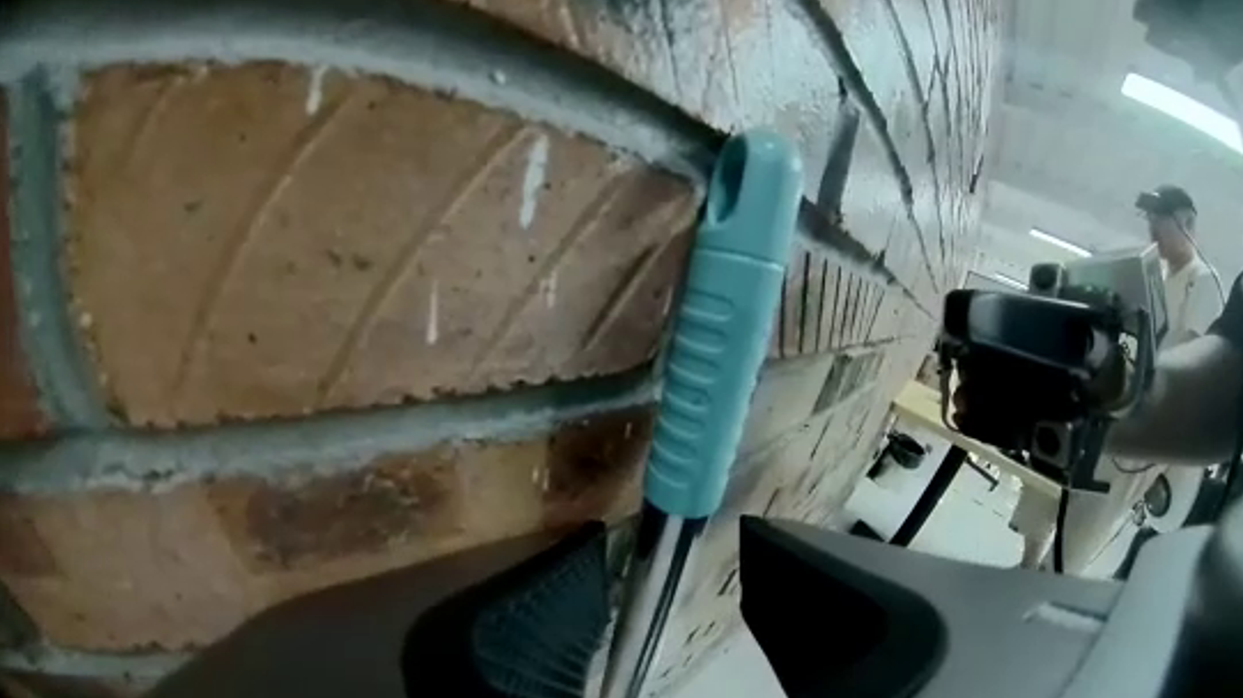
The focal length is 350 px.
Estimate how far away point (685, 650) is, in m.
0.377
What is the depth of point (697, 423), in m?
0.082
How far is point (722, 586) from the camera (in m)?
0.305
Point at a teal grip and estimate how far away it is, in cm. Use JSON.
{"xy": [734, 276], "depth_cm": 7.6}
